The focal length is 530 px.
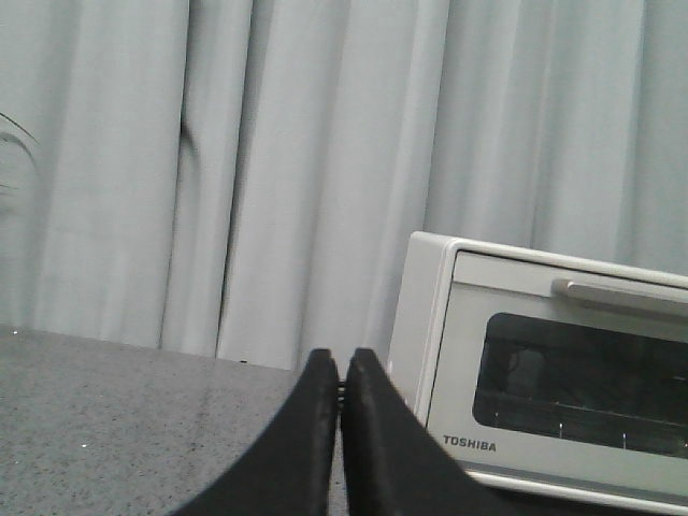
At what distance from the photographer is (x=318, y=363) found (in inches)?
4.02

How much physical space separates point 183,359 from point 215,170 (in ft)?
0.796

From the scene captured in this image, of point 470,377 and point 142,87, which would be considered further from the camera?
point 142,87

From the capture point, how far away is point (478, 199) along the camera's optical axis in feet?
2.304

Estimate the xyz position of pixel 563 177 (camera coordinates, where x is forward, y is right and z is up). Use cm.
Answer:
(70.3, 29.0, 7.5)

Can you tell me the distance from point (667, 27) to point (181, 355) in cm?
77.5

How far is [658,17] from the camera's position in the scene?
0.710 m

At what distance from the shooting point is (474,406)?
15.98 inches

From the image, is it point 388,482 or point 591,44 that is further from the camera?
point 591,44

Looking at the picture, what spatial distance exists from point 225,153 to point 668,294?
506 millimetres

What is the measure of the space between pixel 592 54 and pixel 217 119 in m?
0.492

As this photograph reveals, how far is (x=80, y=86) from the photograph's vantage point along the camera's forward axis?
680 mm

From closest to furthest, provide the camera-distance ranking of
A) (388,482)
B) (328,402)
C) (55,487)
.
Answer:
(388,482), (328,402), (55,487)

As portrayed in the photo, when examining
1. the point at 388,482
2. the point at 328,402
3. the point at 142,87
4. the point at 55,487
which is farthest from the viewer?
the point at 142,87

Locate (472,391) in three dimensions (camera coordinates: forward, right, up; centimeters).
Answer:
(40.6, 9.8, -12.1)

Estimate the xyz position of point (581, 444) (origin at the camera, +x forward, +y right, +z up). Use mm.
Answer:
(404, 179, -160)

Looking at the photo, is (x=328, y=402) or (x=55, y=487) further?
(x=55, y=487)

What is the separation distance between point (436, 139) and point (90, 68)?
1.496 ft

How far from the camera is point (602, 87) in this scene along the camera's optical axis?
0.690m

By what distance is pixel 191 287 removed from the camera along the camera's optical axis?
68.7cm

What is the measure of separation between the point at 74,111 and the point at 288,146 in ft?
0.908

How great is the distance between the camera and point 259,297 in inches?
27.09

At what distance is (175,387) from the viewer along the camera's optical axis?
22.37 inches
